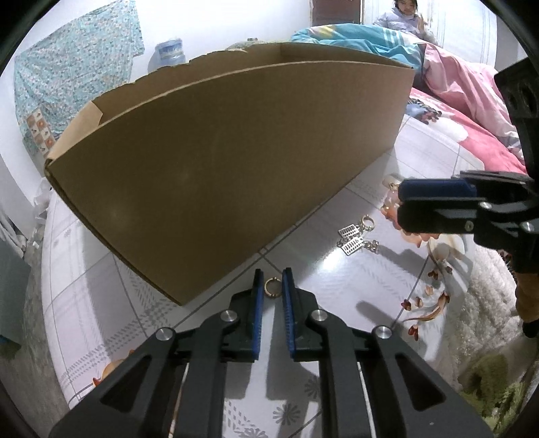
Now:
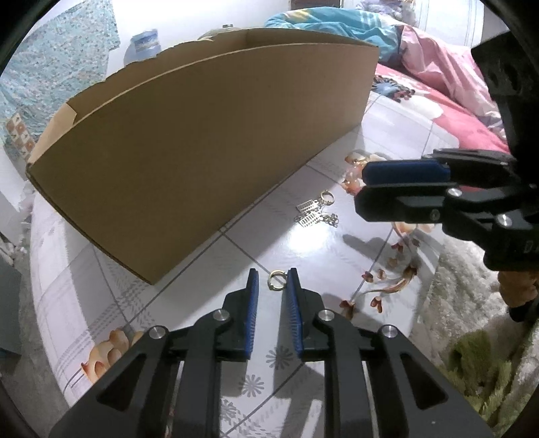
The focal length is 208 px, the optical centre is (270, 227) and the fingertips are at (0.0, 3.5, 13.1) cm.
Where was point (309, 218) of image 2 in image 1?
[351, 243]
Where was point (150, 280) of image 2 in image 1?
[179, 300]
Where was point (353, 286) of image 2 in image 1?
[393, 314]
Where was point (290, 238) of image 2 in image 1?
[333, 263]
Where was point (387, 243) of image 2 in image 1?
[424, 271]
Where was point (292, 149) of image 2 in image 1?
[329, 169]
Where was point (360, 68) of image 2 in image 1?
[395, 89]
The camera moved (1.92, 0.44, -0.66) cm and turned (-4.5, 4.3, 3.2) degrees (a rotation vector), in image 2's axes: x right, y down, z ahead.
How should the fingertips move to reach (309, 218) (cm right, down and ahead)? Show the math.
In image 1: (351, 243)
Lens distortion: too large to triangulate
Estimated depth ≈ 15.5 cm
Right of the camera = (x - centre x) · depth / focal length = (309 - 270) · 15.5 / 208 = 2.9 cm
Down from the camera = (y - centre y) · depth / focal length = (218 - 227) · 15.5 / 208 = -0.7 cm
From the fingertips = (right, down, depth) - fingertips = (2.9, -0.7, 15.5) - (0.0, 3.5, 13.1) = (2.9, -4.2, 2.4) cm
Between the fingers? no
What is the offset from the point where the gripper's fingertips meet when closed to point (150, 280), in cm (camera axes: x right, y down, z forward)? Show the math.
In image 1: (179, 300)
Lens distortion: too large to triangulate
Estimated depth ≈ 12.0 cm
Right of the camera ≈ -8.1 cm
Down from the camera ≈ 3.6 cm
From the fingertips = (right, down, depth) - fingertips = (-8.1, 3.6, 12.0) - (0.0, 3.5, 13.1) = (-8.1, 0.1, -1.1) cm
Between the fingers? no
